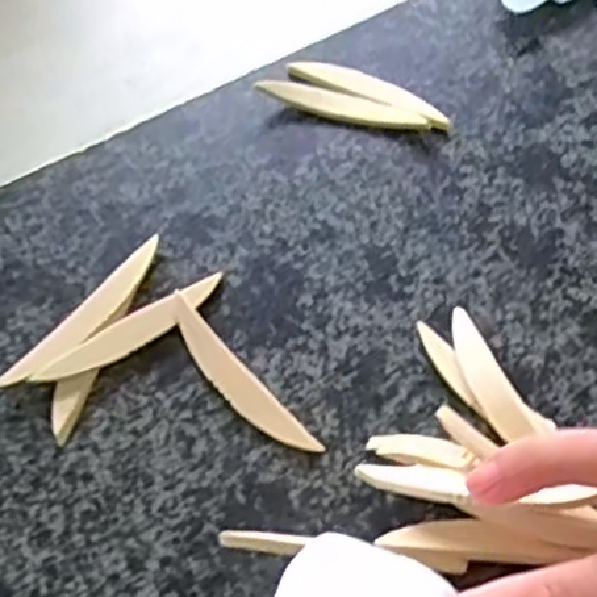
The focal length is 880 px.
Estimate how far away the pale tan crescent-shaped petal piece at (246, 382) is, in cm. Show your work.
Endpoints: (176, 295), (322, 453)
Real size ≈ 8.3 cm
Apparent size = √((322 − 176)² + (453 − 295)²) = 215 px
Depth = focal length × real size / apparent size = 880 × 8.3 / 215 = 34.0 cm
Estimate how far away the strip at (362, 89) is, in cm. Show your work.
Endpoints: (287, 64), (451, 123)
Real size ≈ 8.1 cm
Apparent size = √((451 − 287)² + (123 − 64)²) = 174 px
Depth = focal length × real size / apparent size = 880 × 8.1 / 174 = 41.0 cm
